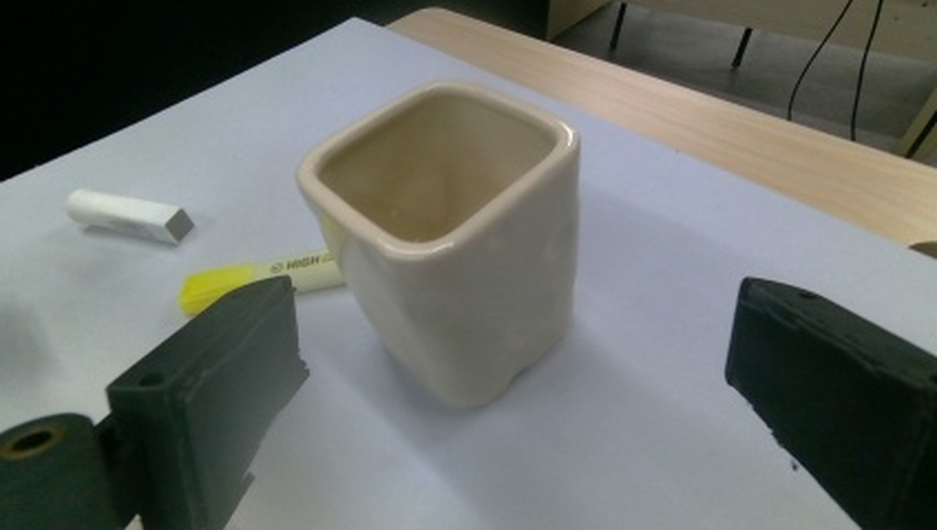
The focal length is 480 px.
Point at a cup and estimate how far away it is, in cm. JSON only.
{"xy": [440, 184], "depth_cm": 22.8}
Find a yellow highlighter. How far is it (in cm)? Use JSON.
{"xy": [310, 268], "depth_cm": 26.7}
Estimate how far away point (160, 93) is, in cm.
58.0
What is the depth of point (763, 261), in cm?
24.5
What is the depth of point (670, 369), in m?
0.214
